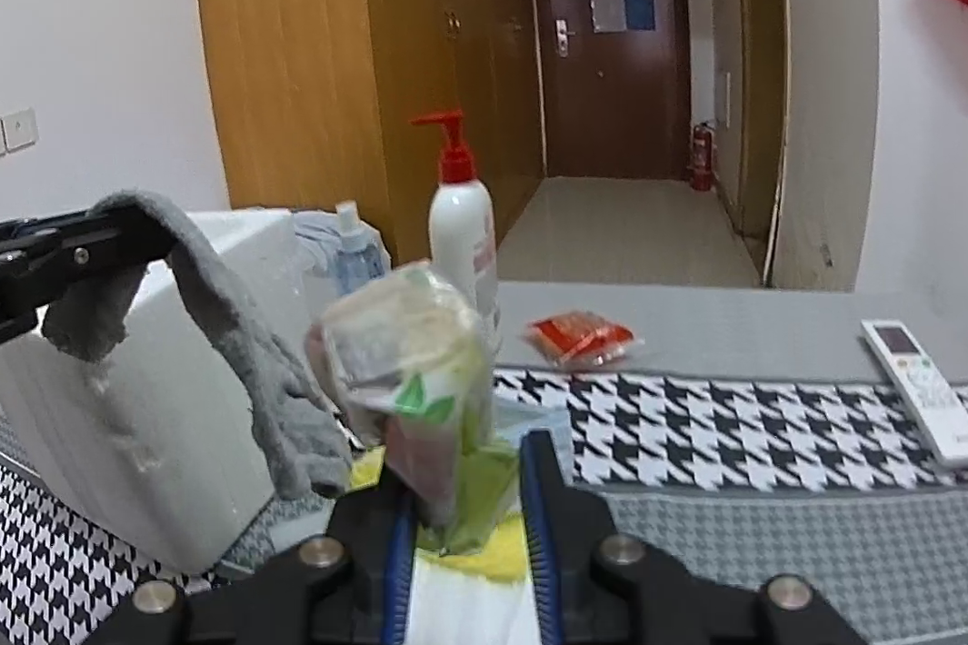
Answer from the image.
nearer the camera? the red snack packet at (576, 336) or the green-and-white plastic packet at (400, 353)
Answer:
green-and-white plastic packet
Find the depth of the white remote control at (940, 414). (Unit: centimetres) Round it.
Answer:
29
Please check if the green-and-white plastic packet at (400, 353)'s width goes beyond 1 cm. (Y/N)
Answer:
Y
